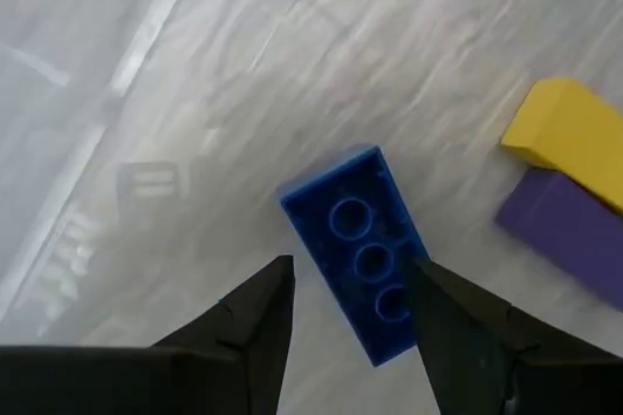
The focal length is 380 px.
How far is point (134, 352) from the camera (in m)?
0.037
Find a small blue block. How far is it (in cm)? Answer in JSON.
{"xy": [355, 190], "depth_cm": 11.7}
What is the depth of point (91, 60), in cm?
11.1
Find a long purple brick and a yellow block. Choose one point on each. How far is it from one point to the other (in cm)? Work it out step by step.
Long purple brick: at (553, 216), depth ≈ 12.9 cm
Yellow block: at (569, 133), depth ≈ 12.2 cm
Gap across the image ≈ 2.7 cm
Depth gap = 12.9 − 12.2 = 0.7 cm
Distance = √(gap across the image² + depth gap²) = √(2.7² + 0.7²) = 2.8 cm
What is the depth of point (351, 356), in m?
0.148
